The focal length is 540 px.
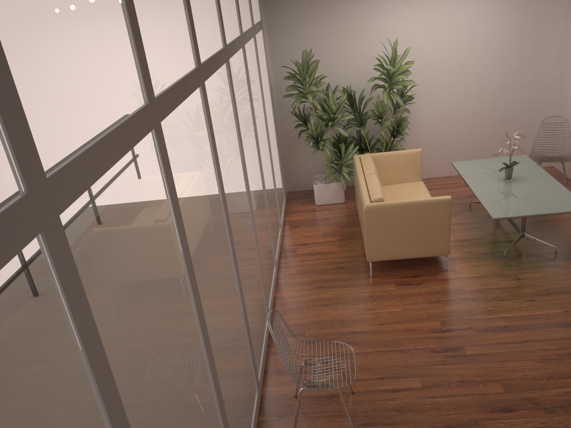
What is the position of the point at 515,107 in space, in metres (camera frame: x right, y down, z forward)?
(3.25, -1.49, 7.79)

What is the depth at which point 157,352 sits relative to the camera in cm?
199

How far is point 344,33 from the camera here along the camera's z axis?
7.54 m

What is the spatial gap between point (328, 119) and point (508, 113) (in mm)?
2573

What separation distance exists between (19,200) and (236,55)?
3.64 meters

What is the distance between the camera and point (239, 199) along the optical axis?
408cm

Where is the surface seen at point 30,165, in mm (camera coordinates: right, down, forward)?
(-597, -112, 1281)

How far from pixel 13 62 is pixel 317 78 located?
6209 millimetres

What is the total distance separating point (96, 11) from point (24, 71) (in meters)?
0.57

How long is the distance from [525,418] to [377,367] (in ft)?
3.79

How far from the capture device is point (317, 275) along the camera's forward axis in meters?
5.85

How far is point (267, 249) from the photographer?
5403mm

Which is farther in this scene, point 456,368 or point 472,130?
point 472,130

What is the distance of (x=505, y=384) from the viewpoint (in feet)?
13.0

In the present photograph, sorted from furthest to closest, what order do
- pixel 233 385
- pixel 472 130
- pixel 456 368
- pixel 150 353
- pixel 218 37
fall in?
pixel 472 130, pixel 456 368, pixel 218 37, pixel 233 385, pixel 150 353

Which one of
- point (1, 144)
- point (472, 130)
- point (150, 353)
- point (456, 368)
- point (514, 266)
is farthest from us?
point (472, 130)

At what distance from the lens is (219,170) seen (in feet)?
11.3

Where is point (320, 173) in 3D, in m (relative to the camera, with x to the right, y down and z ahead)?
(0.54, -0.61, 8.30)

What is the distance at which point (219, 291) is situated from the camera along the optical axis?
310 centimetres

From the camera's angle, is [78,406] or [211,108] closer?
[78,406]

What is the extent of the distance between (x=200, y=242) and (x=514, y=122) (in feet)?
21.2

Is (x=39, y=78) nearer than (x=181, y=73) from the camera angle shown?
Yes

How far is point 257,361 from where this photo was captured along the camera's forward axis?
415 cm
